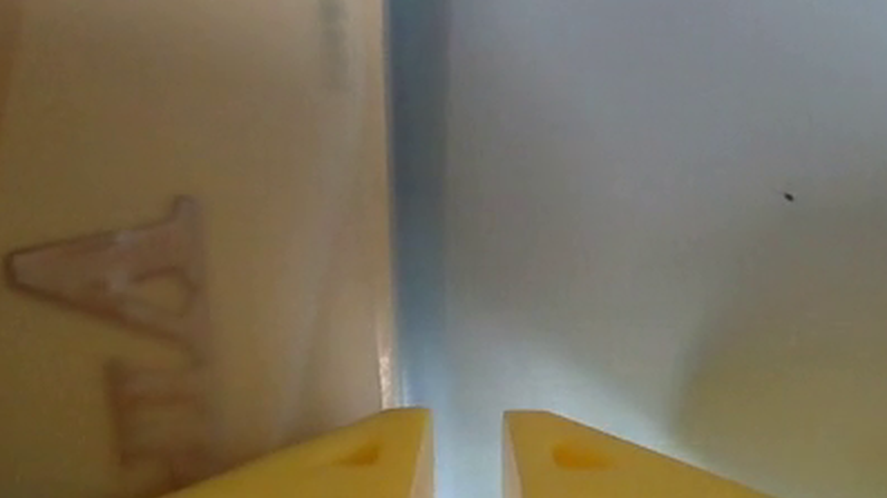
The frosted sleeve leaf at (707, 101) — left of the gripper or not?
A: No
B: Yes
A
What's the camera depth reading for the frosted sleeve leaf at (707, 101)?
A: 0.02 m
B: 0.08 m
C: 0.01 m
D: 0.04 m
B
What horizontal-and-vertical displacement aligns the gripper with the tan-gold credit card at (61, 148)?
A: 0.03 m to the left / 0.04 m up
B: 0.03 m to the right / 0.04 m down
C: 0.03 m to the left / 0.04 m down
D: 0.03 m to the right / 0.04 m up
A
